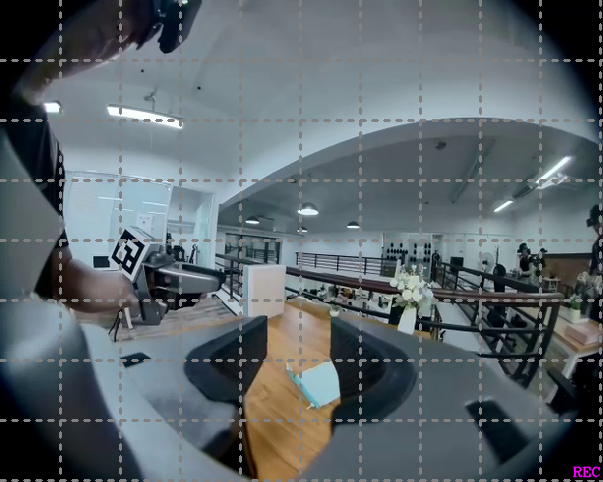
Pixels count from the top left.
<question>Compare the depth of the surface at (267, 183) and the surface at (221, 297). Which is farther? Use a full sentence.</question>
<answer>Between the surface at (267, 183) and the surface at (221, 297), the greater distance from the camera belongs to the surface at (221, 297).</answer>
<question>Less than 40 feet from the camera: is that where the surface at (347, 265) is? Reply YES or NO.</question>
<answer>YES.</answer>
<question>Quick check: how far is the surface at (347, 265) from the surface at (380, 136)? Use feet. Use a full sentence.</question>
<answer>The estimated distance from the surface at (380, 136) to the surface at (347, 265) is 20.3 feet.</answer>
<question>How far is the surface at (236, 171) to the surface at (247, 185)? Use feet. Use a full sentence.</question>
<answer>The surface at (236, 171) and the surface at (247, 185) are 2.6 feet apart.</answer>
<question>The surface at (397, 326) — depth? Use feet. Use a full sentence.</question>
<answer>The surface at (397, 326) has a depth from the camera of 2.4 feet.</answer>
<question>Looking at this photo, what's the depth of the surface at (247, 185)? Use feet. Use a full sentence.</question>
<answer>From where the picture was taken, the surface at (247, 185) is about 6.9 feet away.</answer>
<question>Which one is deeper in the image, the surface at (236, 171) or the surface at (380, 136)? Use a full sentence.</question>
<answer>Between the surface at (380, 136) and the surface at (236, 171), the one lying at greater depth is the surface at (236, 171).</answer>
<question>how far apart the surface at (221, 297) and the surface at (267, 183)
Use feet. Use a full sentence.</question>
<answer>The straight-line distance between the surface at (221, 297) and the surface at (267, 183) is 7.9 feet.</answer>
